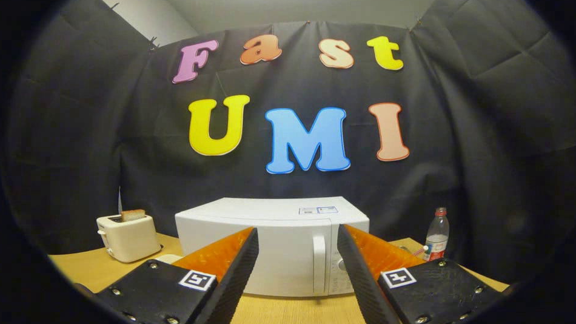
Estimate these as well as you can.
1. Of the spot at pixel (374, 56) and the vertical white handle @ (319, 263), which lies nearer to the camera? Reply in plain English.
Should be the vertical white handle @ (319, 263).
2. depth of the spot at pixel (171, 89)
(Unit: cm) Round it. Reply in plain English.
Approximately 86 cm.
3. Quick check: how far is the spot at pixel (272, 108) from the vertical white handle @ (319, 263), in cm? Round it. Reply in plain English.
Straight line: 68 cm.
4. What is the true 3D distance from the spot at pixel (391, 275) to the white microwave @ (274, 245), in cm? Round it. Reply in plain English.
It comes to 28 cm.
